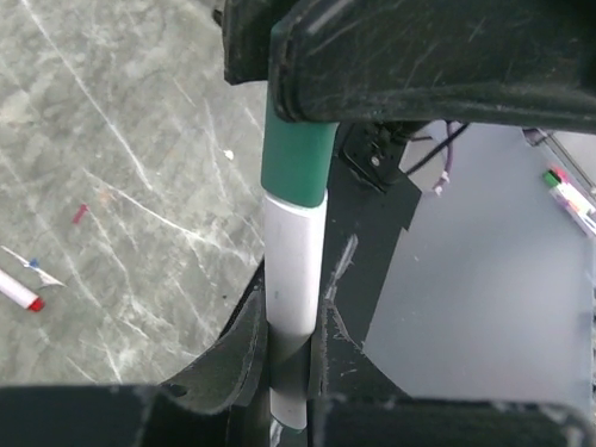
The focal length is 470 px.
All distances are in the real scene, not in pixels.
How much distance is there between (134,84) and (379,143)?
0.26 meters

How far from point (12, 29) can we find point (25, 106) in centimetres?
6.2

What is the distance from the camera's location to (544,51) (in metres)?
0.08

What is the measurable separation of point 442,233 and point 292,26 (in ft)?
1.70

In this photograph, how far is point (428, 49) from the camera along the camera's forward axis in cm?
6.8

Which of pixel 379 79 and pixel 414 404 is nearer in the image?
pixel 414 404

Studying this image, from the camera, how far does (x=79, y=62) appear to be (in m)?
0.37

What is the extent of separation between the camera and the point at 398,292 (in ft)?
1.53

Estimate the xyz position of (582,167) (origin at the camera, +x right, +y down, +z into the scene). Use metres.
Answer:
(0.539, -0.107, 0.864)

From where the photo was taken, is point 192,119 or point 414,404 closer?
point 414,404

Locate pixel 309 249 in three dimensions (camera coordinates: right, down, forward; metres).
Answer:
(0.002, 0.005, 0.094)

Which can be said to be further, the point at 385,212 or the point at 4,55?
the point at 385,212

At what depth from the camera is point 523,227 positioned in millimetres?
662

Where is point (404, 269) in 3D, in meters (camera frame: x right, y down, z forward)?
(0.112, 0.049, 0.483)

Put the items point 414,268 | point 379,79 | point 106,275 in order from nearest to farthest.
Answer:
point 379,79
point 106,275
point 414,268

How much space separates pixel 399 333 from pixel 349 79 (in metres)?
0.41

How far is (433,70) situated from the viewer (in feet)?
0.23

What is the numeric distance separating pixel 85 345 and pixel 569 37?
0.30m

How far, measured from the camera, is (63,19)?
374 millimetres

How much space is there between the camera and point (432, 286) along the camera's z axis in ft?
1.64

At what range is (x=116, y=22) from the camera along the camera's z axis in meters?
0.40

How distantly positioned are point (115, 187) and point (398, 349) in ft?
0.95

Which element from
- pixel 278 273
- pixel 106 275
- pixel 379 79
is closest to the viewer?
pixel 379 79
